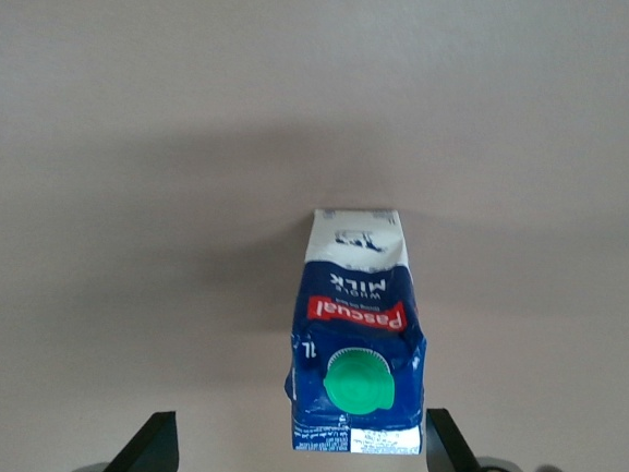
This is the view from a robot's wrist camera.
[request] How wide is the Pascal whole-milk carton at pixel (354, 382) from the gripper's point of view?
[reply] ~0.067m
[request] What's the camera's distance to the Pascal whole-milk carton at pixel (354, 382)?
[reply] ~0.210m
